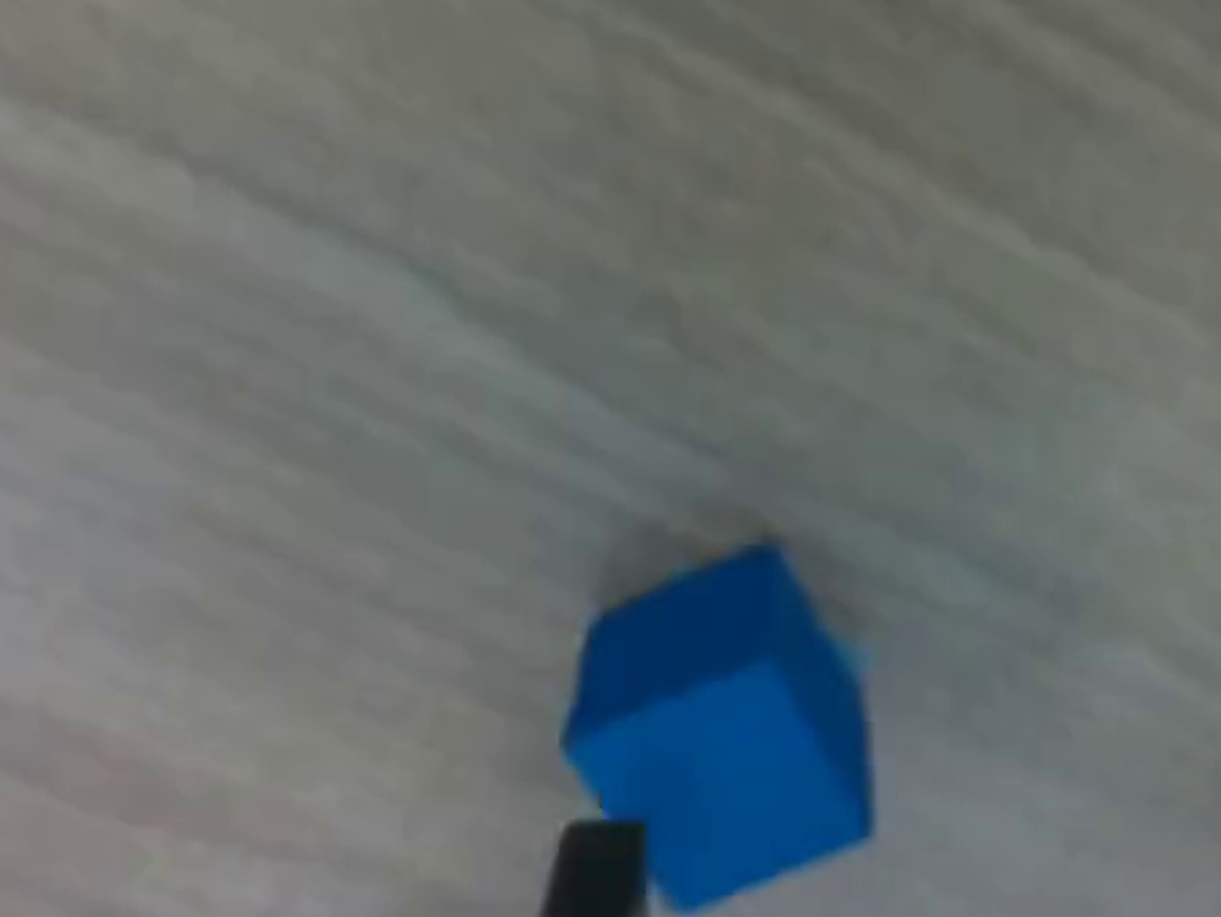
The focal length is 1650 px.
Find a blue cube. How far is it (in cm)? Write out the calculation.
Location: (717, 720)
Edge pixels: (653, 593), (785, 869)
Span in the image = √((785 - 653)² + (869 - 593)²) = 306 px
True span ≈ 3.4 cm
Depth = focal length · true span / span in the image = 1650 · 3.4 / 306 = 18.3 cm
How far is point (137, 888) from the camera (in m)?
0.215
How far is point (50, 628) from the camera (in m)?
0.201
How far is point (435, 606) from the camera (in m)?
0.200
